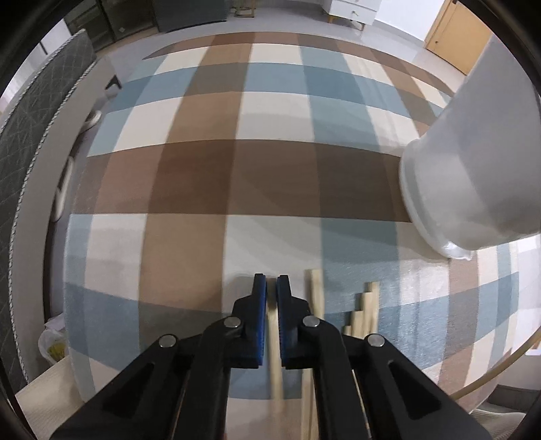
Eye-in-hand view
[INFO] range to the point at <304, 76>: 0.180 metres
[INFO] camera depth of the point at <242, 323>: 0.077 metres
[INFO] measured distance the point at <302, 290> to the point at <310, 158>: 0.097 metres
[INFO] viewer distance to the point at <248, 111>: 0.162 metres
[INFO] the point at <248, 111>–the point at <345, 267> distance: 0.150 metres
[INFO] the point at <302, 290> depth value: 0.128 metres
